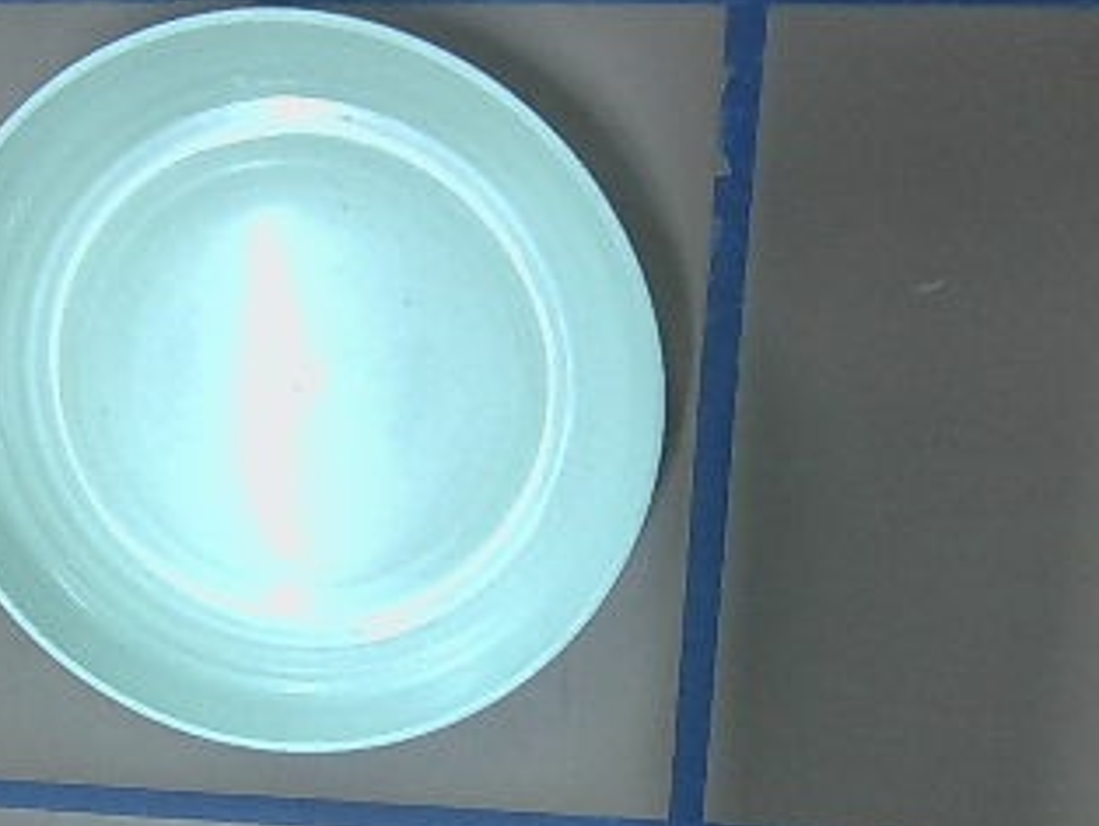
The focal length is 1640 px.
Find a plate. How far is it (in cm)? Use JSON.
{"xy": [288, 376], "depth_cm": 43.9}
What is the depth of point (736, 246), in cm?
42.0
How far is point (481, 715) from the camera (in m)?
0.47
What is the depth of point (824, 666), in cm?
45.5
